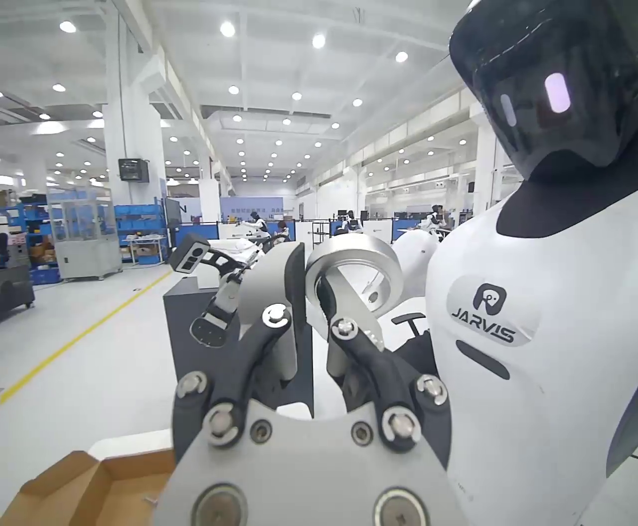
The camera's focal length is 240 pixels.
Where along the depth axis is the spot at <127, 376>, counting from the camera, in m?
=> About 1.951 m from the camera.
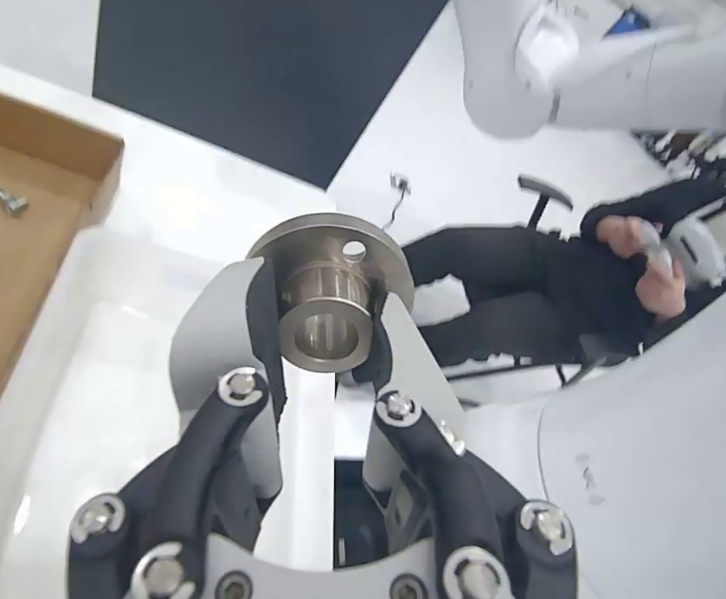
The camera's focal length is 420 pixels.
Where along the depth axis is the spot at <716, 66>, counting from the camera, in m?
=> About 0.351 m from the camera.
